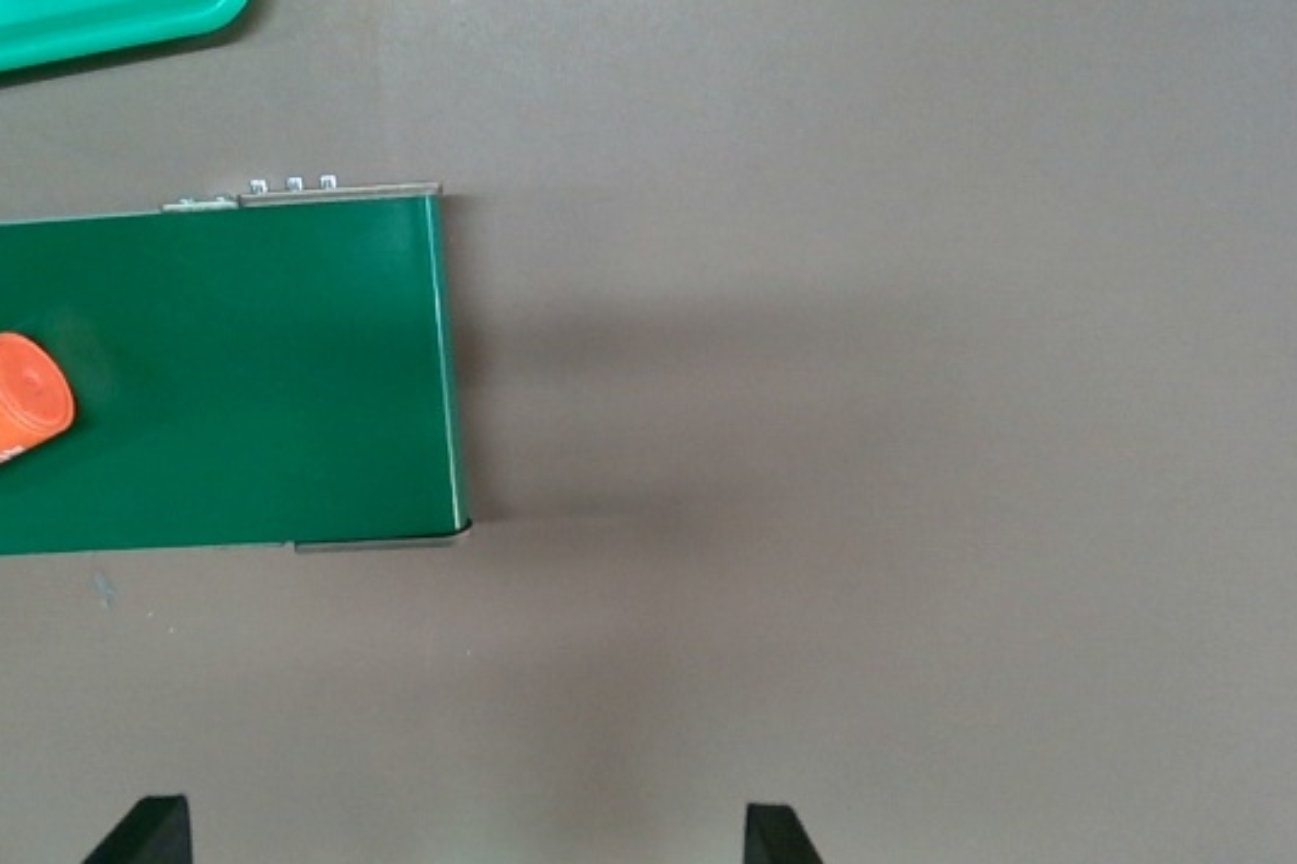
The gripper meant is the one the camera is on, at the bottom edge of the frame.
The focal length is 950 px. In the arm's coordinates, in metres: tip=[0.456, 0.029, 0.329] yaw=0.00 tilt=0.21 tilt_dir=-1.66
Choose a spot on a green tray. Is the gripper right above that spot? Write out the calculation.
Green tray: pixel (254, 351)
Where the gripper would land: (522, 387)
Offset right in the picture ≈ -0.114 m
Offset up in the picture ≈ 0.033 m
Picture right, in the arm's axes = (cos(yaw), sin(yaw)) = (cos(0.00), sin(0.00)) = (1.000, 0.000)
Picture up, in the arm's axes = (-sin(yaw), cos(yaw)) = (0.000, 1.000)
Move = offset right × picture right + offset up × picture up = -0.114 × (1.000, 0.000) + 0.033 × (0.000, 1.000) = (-0.114, 0.033) m
Goal = tip + move = (0.456, 0.029) + (-0.114, 0.033) = (0.342, 0.062) m
Distance to move = √((-0.114)² + 0.033²) = 0.119 m
Lined up (within 0.02 m)? 0.119 ≥ 0.02, so no
